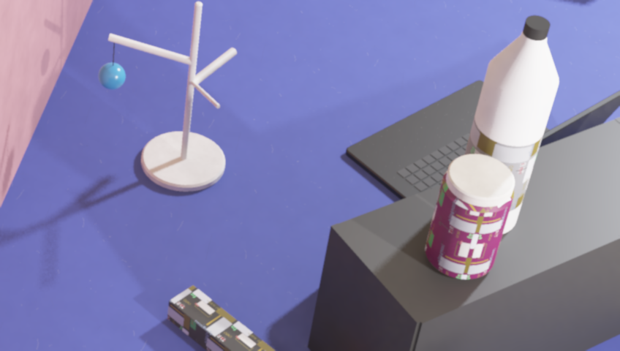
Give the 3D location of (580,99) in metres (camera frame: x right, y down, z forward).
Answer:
(0.467, -0.130, 2.567)

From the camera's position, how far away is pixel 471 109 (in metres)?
2.488

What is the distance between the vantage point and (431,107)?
8.128 feet

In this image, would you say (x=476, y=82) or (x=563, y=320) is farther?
(x=476, y=82)

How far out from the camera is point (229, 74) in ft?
8.176

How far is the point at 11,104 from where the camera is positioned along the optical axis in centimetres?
213.5

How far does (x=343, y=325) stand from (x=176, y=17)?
32.96 inches

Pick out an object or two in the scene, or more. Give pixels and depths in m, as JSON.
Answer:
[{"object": "bottle", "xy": [516, 107], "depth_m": 1.792}]

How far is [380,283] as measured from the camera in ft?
6.065

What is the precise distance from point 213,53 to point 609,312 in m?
0.831

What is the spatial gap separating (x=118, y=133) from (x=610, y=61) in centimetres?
90.6

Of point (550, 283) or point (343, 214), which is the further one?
point (343, 214)

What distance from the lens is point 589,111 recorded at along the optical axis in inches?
87.47

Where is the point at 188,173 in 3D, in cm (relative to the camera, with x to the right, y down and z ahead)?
(-18.6, -0.3, 227.7)

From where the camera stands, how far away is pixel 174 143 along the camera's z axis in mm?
2325

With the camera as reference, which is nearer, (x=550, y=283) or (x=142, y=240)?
(x=550, y=283)

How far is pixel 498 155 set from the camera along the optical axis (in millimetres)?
1845

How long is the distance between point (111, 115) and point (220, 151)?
0.192m
